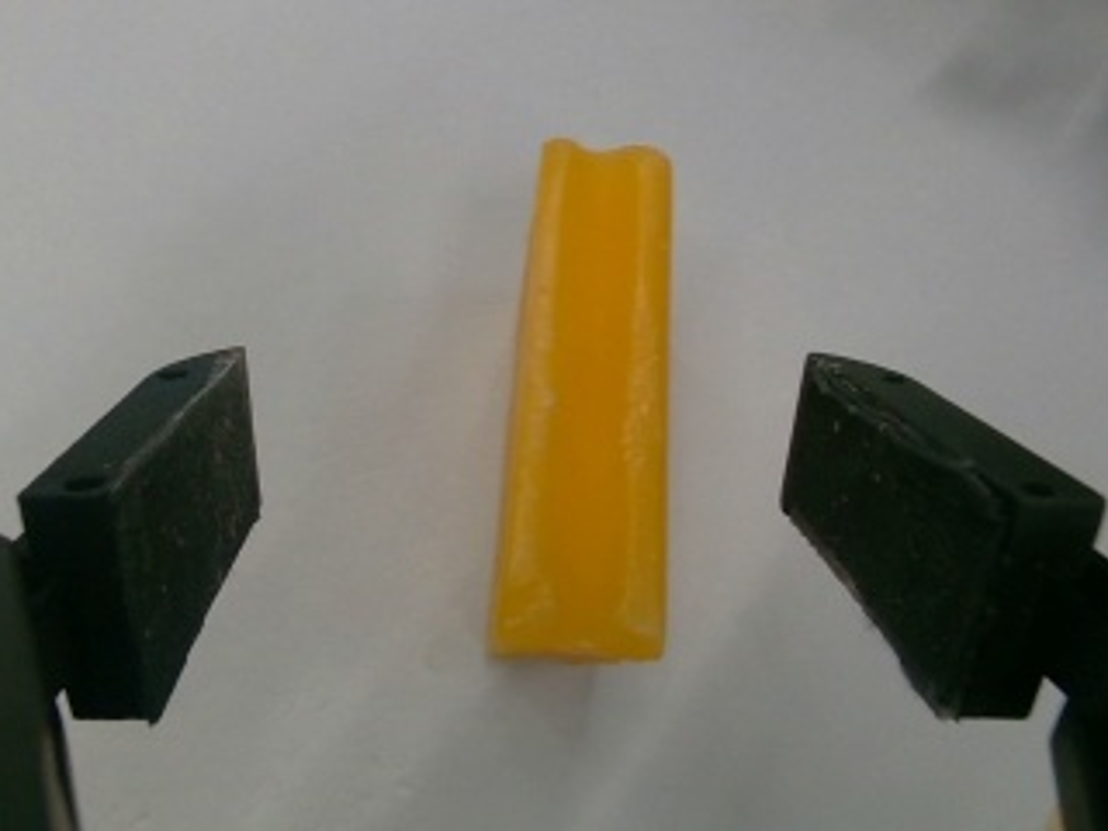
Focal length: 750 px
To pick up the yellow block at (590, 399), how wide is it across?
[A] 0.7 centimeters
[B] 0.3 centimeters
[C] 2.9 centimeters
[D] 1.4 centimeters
[C] 2.9 centimeters
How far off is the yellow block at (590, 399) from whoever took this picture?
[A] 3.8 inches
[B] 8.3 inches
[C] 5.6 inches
[C] 5.6 inches
